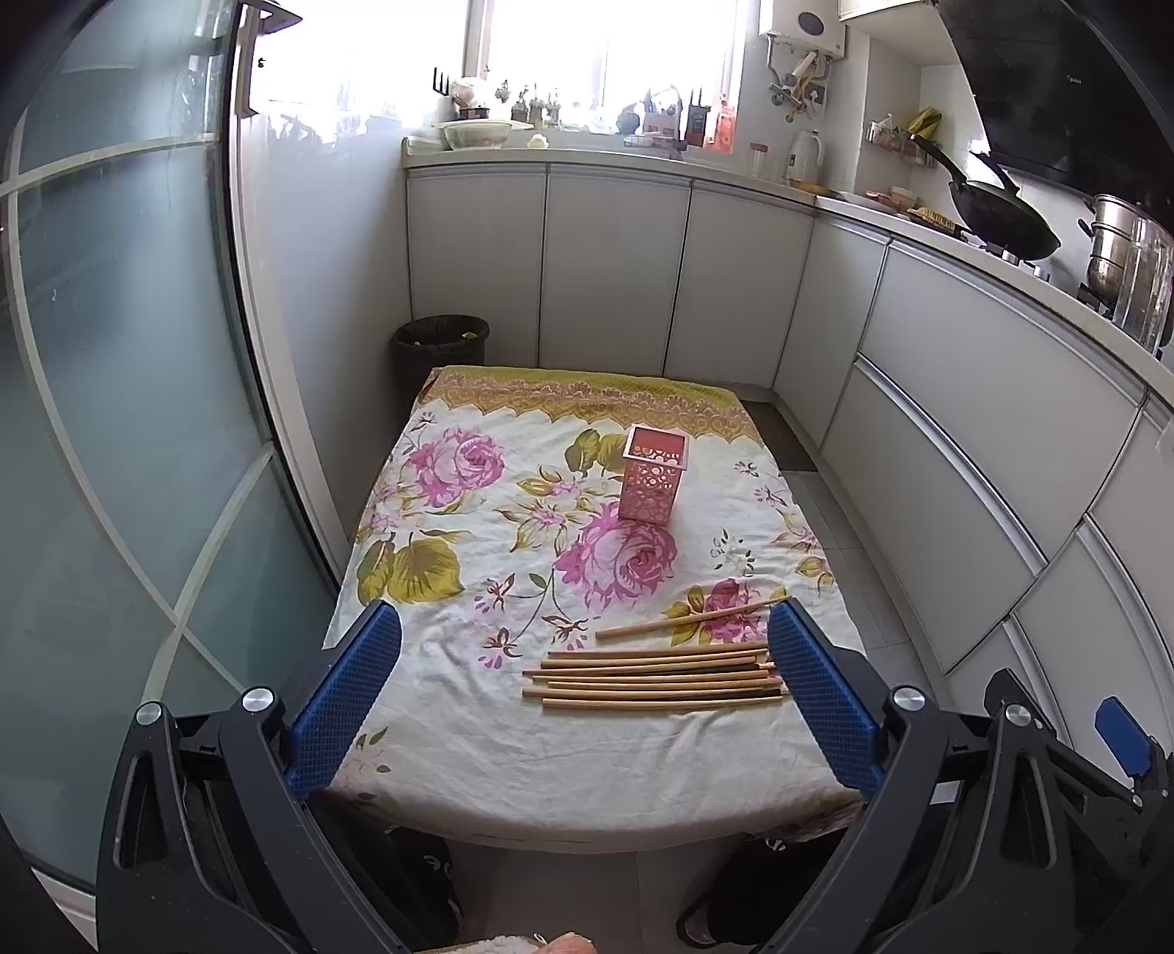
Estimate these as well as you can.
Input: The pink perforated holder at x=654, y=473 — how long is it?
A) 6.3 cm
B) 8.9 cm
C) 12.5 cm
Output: C
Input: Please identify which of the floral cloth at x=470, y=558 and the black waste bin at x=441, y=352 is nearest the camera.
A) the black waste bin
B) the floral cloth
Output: B
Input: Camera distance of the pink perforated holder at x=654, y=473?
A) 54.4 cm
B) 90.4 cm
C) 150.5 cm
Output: A
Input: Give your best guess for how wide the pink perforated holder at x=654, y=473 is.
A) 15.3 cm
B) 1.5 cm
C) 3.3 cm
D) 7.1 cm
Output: D
